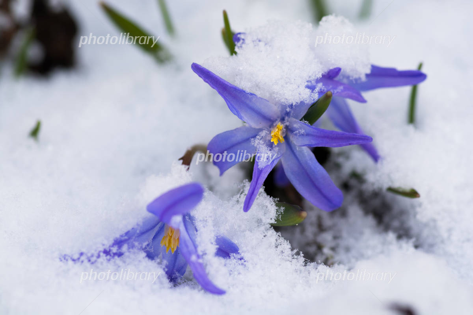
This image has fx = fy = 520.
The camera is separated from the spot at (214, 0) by 6.6 inches.
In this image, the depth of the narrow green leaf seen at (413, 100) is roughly 4.6 inches.
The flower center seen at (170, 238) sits 3.7 inches from the camera.
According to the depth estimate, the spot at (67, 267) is 3.7 inches from the camera.
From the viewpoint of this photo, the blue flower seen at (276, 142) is 3.9 inches away.
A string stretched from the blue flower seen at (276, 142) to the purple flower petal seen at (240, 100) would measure 0.4 inches.
